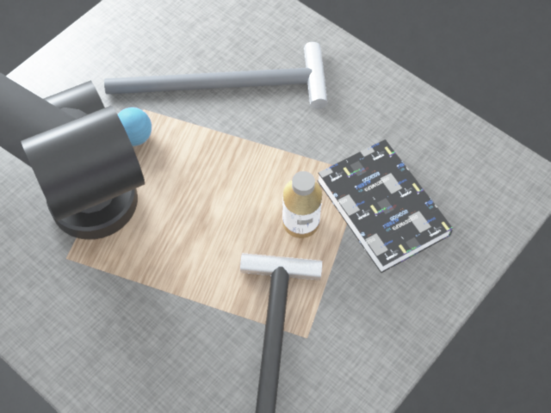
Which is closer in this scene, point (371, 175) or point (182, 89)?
point (371, 175)

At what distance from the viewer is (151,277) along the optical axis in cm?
112.8

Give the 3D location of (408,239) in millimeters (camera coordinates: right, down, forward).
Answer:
(184, 46, 1130)

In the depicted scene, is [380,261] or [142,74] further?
[142,74]

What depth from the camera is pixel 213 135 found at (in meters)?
1.24

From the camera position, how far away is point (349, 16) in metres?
2.46

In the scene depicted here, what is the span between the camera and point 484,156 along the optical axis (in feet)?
4.01

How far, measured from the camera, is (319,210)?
43.95 inches

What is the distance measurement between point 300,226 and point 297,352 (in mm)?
171

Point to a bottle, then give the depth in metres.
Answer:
(301, 206), 1.083 metres

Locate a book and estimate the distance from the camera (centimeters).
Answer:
[384, 205], 115.6 centimeters

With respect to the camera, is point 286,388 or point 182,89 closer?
point 286,388

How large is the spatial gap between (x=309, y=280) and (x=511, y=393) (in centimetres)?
98.7

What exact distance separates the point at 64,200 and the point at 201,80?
1.503 feet

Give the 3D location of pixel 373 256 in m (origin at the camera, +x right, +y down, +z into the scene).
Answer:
(0.135, 0.070, 1.134)

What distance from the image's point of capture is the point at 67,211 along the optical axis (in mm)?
873

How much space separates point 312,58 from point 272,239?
31.2 centimetres

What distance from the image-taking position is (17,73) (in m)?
1.30

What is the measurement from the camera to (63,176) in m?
0.85
